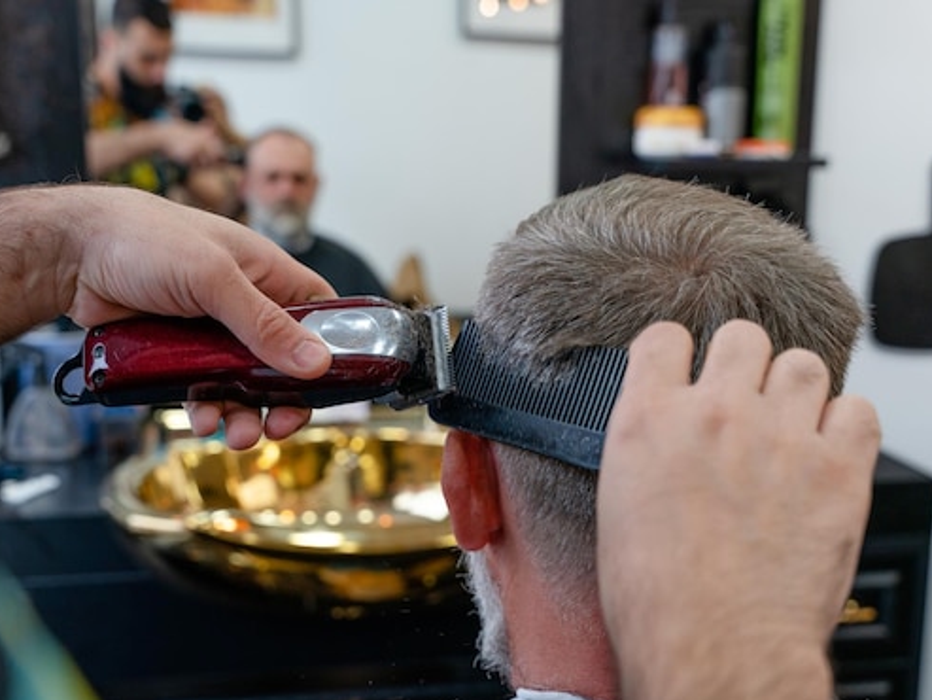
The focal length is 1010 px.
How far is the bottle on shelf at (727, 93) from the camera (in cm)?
220.7
